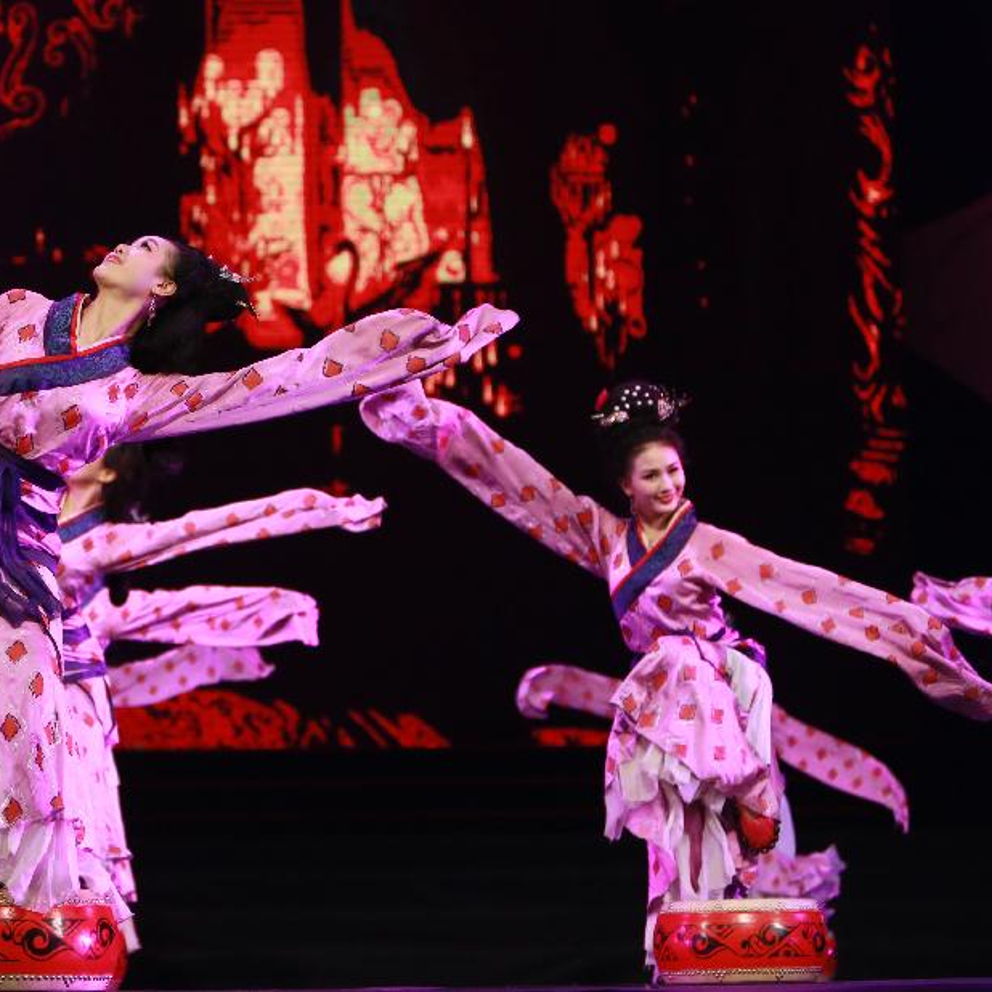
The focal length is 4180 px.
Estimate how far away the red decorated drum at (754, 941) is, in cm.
788.0
